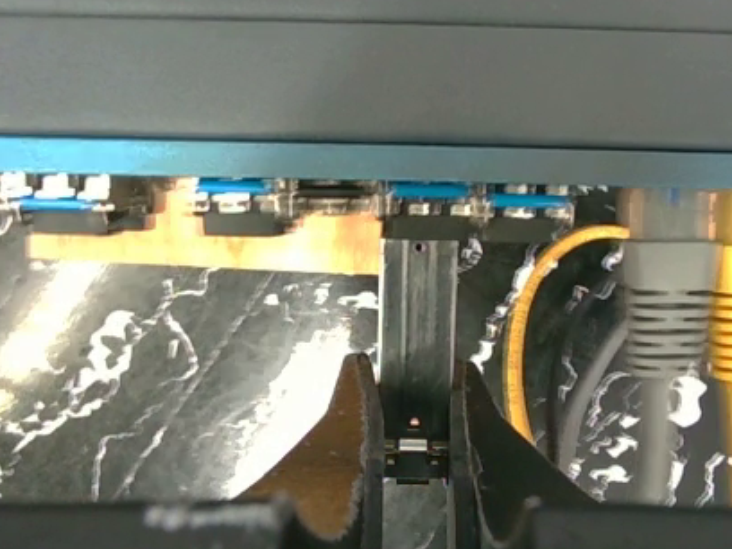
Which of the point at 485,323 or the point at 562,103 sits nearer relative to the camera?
the point at 562,103

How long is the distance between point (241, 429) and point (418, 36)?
0.369m

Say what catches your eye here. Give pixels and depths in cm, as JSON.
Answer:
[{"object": "slim black plug", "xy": [422, 302], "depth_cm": 12.9}]

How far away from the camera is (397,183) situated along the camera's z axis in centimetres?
10.4

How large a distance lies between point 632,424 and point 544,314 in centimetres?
9.0

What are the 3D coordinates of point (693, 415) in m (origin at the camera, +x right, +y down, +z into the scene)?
(0.205, 0.088, 0.421)

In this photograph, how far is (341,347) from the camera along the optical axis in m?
0.424

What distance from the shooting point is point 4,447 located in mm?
436

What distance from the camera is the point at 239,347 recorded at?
42.6 cm

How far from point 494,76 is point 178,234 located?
338 millimetres

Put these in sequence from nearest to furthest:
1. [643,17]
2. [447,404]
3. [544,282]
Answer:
1. [643,17]
2. [447,404]
3. [544,282]

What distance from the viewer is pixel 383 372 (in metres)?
0.132

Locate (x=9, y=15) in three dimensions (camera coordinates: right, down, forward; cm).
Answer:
(-4.7, -3.4, 9.7)

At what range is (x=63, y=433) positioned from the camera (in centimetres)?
43.4

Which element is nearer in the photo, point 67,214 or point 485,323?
point 67,214

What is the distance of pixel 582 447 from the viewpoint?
0.425m

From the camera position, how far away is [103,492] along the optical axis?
0.437 meters

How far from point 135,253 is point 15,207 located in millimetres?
312
